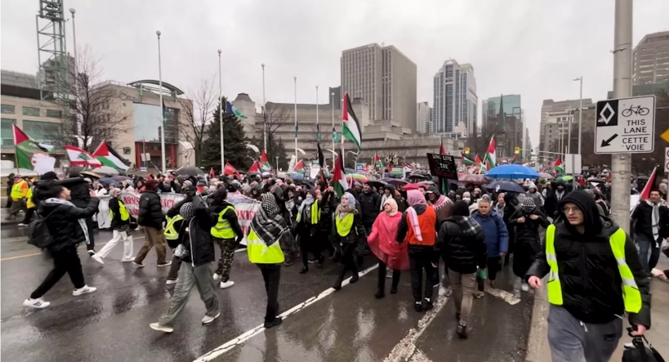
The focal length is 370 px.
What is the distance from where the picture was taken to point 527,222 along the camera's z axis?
20.5 ft

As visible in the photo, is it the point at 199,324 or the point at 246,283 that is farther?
the point at 246,283

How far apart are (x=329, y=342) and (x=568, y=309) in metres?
2.69

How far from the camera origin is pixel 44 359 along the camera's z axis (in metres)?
4.07

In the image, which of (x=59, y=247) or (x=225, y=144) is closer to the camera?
(x=59, y=247)

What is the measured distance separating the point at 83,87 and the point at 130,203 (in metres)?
14.8

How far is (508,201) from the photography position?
793 cm

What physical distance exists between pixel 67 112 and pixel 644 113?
3282 cm

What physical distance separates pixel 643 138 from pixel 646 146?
0.35 ft

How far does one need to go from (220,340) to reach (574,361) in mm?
3698

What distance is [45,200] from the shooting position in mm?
5684

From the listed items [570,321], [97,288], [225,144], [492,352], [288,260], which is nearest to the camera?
[570,321]

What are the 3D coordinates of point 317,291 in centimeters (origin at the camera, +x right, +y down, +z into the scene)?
(-29, 191, 633)

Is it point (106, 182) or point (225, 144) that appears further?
point (225, 144)

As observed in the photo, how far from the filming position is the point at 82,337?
4.57 metres

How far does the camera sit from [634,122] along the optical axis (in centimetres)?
440

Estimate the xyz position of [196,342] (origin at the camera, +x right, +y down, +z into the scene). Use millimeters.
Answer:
(-1681, 1967, 4453)

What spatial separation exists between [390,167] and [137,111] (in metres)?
51.9

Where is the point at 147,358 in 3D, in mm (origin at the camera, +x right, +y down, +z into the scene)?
(-2100, 1983, 4105)

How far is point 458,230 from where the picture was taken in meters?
4.79

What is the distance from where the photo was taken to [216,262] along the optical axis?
8.10 meters

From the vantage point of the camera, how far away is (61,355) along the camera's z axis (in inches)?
163

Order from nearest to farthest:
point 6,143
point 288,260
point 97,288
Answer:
point 288,260 → point 97,288 → point 6,143
